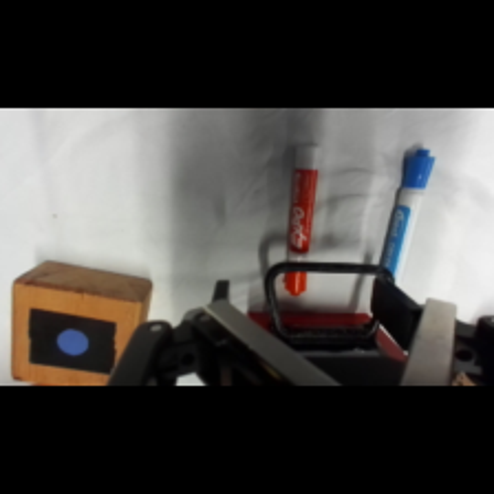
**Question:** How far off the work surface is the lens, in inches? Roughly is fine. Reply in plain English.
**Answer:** It's 9in up.

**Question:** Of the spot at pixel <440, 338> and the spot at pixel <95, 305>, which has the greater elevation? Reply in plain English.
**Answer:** The spot at pixel <440, 338> is higher.

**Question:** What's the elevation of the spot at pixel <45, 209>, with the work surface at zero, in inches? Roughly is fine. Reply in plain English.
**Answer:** Its height is 0in.

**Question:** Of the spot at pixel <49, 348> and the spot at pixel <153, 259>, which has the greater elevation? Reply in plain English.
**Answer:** The spot at pixel <49, 348> is higher.

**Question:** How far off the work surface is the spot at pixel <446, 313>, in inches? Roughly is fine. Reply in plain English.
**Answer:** Its height is 5in.

